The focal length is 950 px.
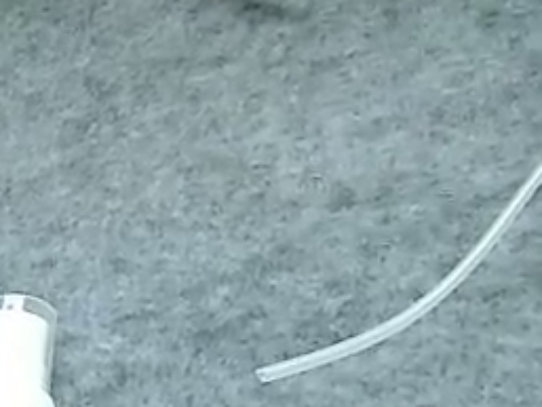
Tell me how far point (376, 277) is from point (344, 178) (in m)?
0.030

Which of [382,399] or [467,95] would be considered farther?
[467,95]

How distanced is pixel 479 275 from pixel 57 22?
0.526 feet

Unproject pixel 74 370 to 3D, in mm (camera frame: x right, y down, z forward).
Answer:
(-47, 40, 224)

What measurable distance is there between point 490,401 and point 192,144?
10.7 centimetres

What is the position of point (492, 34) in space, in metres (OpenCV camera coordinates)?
(0.056, -0.043, 0.256)

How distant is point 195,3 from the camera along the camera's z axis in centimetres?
29.2

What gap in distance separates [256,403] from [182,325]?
2.9 centimetres

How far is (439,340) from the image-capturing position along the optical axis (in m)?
0.207

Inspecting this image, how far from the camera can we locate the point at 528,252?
21.5 centimetres

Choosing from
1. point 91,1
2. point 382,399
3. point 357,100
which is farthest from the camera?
point 91,1

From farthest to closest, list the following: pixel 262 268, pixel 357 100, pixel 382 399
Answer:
pixel 357 100
pixel 262 268
pixel 382 399

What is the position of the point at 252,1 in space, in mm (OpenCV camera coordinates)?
(-6, -58, 286)

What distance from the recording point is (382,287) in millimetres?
218

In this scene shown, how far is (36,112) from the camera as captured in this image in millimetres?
280

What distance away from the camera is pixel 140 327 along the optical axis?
0.744ft

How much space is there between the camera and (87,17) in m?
0.300

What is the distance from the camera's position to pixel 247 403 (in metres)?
0.208

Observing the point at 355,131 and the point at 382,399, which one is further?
the point at 355,131

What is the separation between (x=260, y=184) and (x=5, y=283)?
2.82 inches

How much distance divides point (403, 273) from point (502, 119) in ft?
0.158

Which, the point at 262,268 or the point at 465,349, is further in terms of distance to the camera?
the point at 262,268

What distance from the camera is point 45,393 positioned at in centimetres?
21.1
